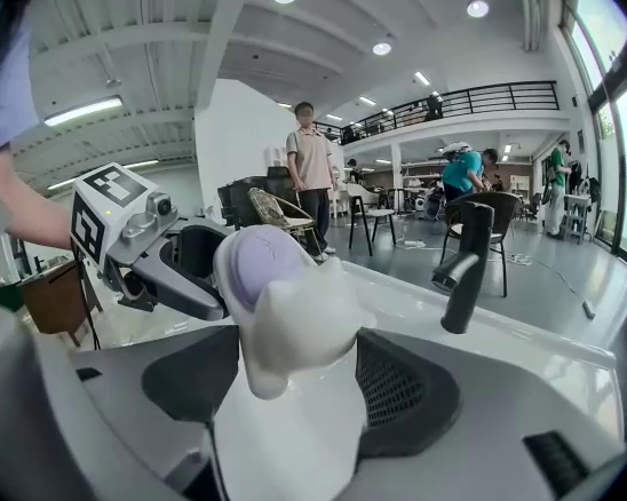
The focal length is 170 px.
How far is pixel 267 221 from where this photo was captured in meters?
1.233

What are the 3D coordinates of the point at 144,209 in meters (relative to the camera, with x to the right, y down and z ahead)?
(-0.172, -0.041, 0.129)

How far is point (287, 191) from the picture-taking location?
93.91 inches

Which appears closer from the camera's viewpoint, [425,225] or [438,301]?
[438,301]

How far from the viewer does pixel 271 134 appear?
354.1cm

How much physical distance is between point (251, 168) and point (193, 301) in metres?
3.787

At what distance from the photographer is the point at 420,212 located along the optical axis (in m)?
4.862

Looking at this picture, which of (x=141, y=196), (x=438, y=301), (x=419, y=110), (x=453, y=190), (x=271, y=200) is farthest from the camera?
(x=419, y=110)

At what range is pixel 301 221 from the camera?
4.131ft

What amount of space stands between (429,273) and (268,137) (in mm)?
4056

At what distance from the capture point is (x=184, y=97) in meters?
1.777

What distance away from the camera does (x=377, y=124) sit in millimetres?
5557

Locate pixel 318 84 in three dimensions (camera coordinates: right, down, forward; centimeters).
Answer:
(35.8, -668.1, 534.5)

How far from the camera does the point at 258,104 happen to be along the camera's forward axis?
10.166ft

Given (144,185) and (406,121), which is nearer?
(144,185)

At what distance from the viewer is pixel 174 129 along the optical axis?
2.642 m

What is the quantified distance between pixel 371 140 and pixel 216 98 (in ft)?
17.312

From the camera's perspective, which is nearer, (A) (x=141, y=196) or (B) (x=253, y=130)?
(A) (x=141, y=196)

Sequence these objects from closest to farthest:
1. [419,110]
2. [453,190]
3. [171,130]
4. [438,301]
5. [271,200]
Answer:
[438,301], [271,200], [453,190], [171,130], [419,110]

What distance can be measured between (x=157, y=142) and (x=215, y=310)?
210.90 inches

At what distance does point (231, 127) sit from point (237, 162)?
720 millimetres

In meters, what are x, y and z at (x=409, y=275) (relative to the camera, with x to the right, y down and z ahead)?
(0.782, 0.203, 1.339)

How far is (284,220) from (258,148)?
316.1 centimetres
